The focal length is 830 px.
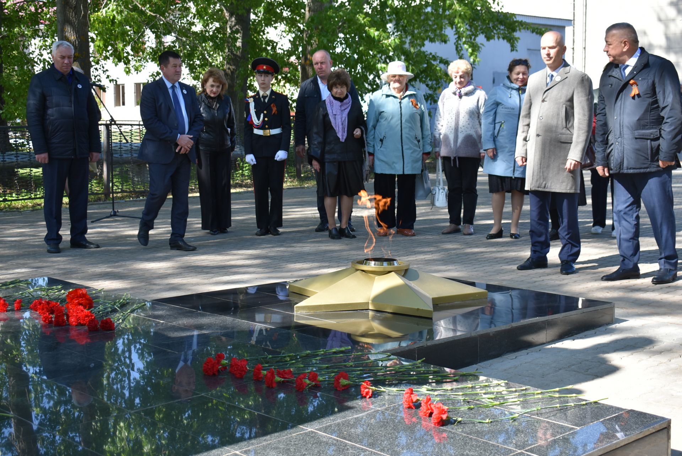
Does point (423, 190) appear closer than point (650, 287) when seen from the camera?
No

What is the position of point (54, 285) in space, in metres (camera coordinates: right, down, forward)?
(-2.36, 0.47, 6.85)

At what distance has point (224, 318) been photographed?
5703 mm

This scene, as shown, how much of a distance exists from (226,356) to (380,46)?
17.3 metres

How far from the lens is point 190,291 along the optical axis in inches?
286

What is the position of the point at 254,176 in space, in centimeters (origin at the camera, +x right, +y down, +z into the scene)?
(-116, -68, 1109)

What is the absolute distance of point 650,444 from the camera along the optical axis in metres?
3.30

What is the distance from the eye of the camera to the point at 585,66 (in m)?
28.0

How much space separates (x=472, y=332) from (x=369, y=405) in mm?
1563

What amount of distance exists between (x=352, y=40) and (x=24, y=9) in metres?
10.1

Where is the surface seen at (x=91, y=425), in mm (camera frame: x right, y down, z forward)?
(-1041, 823, 3467)

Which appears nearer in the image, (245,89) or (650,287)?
(650,287)

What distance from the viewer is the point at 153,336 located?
5.13 meters

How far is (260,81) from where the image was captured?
10.7 meters

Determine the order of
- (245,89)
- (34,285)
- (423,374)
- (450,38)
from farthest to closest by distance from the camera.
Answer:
(450,38) > (245,89) > (34,285) > (423,374)

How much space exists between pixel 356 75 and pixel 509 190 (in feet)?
38.2

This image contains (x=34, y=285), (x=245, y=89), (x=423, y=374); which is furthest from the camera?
(x=245, y=89)

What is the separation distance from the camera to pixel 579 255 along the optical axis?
8055 mm

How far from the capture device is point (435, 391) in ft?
12.7

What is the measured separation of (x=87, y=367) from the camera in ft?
14.5

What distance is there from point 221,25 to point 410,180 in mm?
15540

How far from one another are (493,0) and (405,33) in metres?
3.30
